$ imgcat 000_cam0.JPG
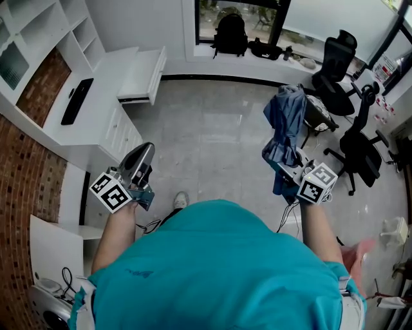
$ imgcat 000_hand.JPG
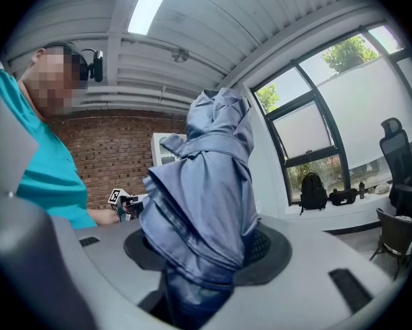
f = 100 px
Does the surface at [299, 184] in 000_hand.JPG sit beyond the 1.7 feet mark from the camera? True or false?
true
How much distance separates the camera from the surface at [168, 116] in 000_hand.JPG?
around 5.7 feet
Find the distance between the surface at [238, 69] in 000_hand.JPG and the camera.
around 4.2 feet
